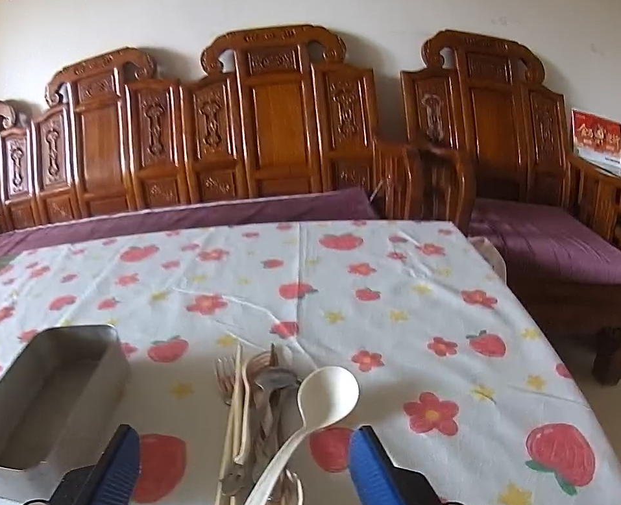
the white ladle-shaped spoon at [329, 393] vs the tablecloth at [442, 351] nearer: white ladle-shaped spoon
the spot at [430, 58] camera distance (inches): 52.1
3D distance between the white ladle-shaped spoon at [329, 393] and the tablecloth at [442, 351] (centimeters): 15.0
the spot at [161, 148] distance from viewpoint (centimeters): 140.3
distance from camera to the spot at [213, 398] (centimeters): 36.4
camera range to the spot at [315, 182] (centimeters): 141.8
